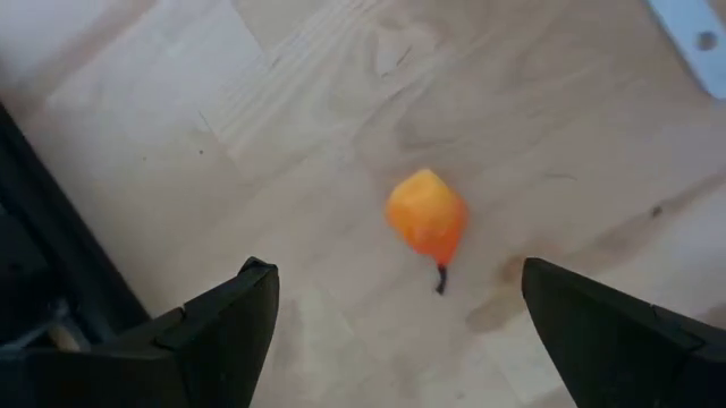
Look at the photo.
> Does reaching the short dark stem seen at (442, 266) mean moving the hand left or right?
Right
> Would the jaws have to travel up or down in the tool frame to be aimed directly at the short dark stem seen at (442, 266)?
Down
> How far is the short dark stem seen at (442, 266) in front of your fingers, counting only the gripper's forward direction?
44 mm
